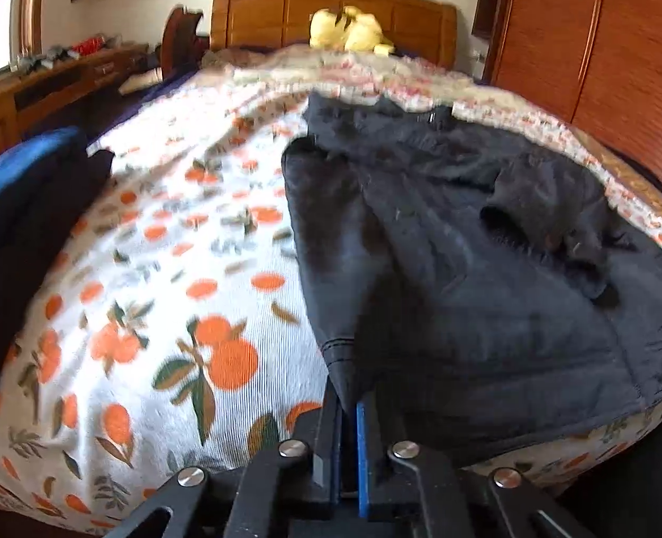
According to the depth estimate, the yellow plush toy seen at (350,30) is 131.5 centimeters from the camera.
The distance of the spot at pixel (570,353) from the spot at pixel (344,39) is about 170.2 centimeters.
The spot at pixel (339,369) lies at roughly 11.2 centimeters from the camera.
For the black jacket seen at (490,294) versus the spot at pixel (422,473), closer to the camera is the spot at pixel (422,473).
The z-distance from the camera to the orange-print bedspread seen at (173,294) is 17.8 centimeters.
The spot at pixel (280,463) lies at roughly 6.7 centimeters from the camera.
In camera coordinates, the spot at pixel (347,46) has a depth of 136.0 centimeters.
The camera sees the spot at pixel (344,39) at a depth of 134.7 centimeters.
